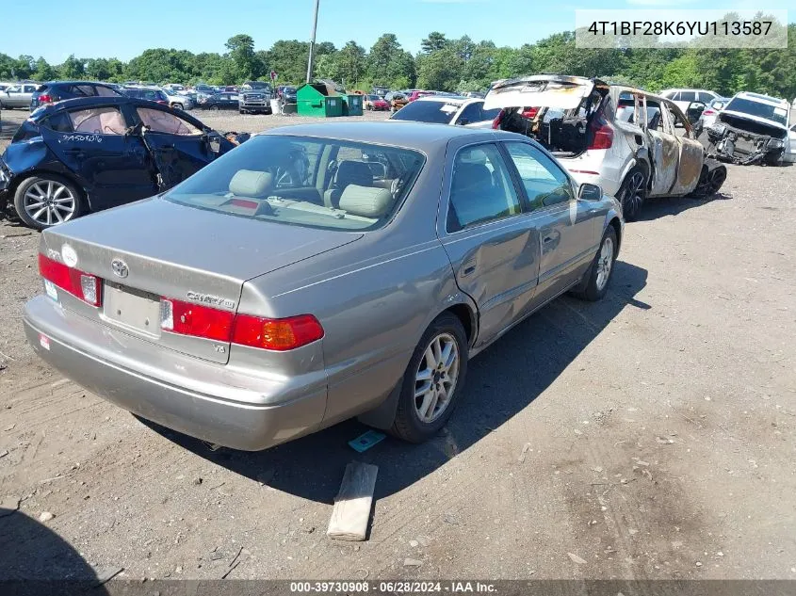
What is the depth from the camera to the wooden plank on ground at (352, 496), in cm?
291.2
